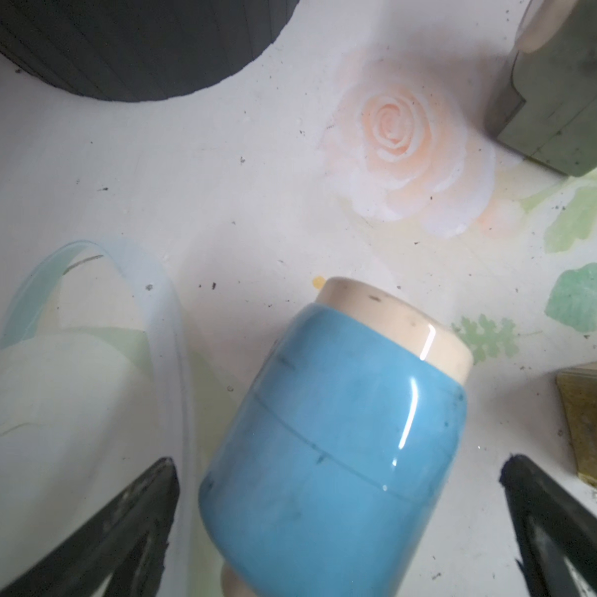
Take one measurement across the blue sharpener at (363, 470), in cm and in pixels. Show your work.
True span ≈ 5.3 cm
Edges: (238, 413), (435, 504)
Span in pixels = √((435 - 238)² + (504 - 413)²) = 217 px
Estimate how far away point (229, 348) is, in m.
0.156
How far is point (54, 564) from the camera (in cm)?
6.2
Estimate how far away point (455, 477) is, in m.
0.154
